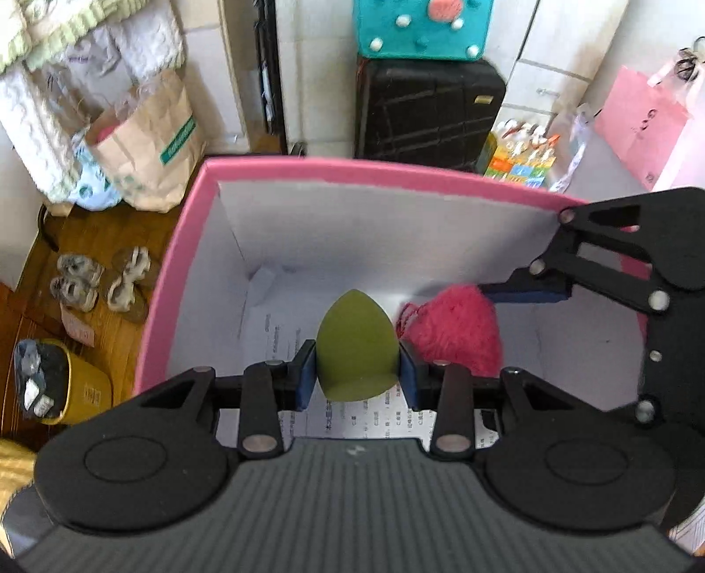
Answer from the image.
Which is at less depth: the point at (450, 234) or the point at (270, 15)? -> The point at (450, 234) is nearer the lens.
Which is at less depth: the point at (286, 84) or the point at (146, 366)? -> The point at (146, 366) is nearer the lens.
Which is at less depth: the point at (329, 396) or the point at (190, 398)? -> The point at (190, 398) is nearer the lens.
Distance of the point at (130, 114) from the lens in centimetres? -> Around 62.8 centimetres.
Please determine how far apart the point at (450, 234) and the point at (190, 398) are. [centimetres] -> Close to 13.0 centimetres.
